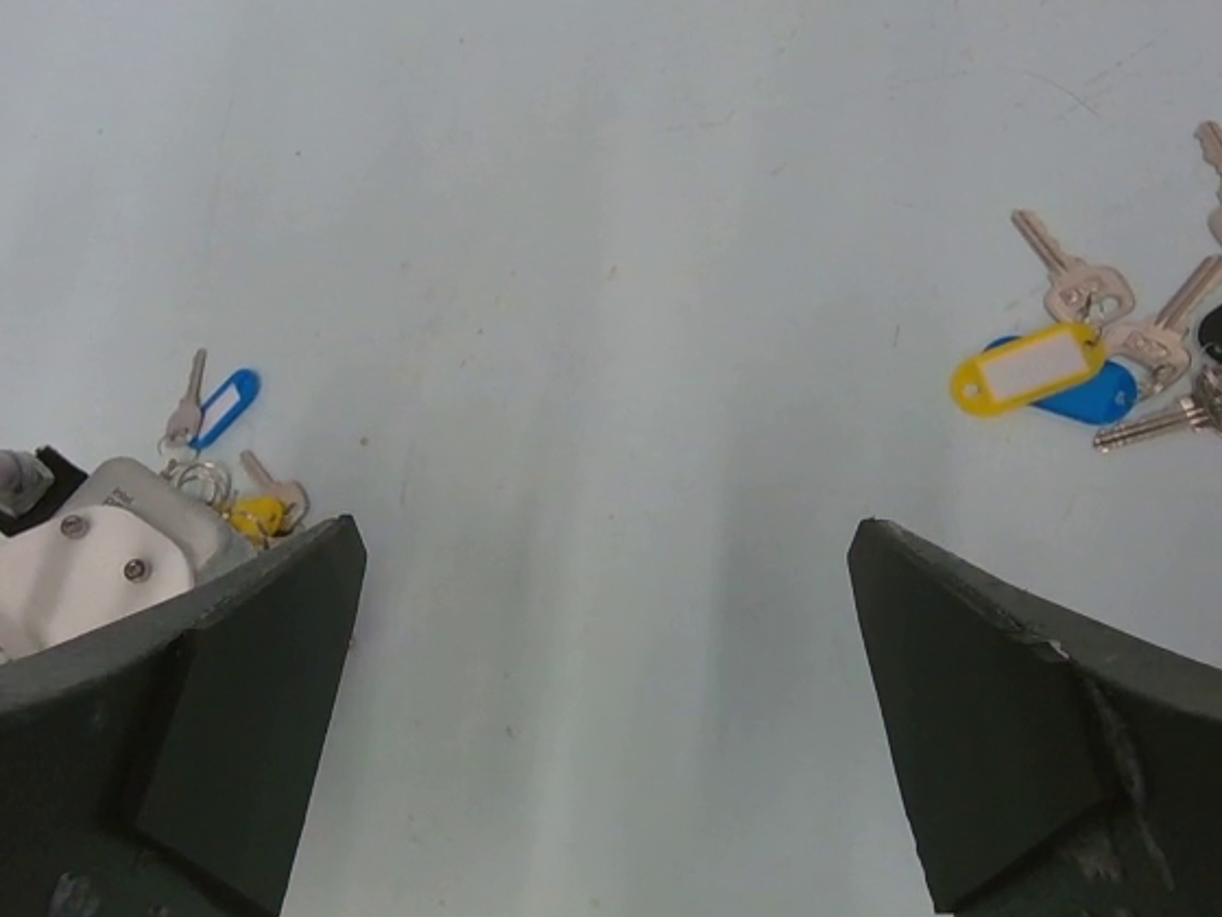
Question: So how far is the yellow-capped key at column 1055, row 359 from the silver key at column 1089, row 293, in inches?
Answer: 1.1 in

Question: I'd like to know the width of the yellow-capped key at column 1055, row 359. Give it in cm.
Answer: 2.1 cm

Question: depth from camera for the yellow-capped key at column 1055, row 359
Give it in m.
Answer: 0.281 m

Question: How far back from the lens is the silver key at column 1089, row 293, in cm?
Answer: 28.8 cm

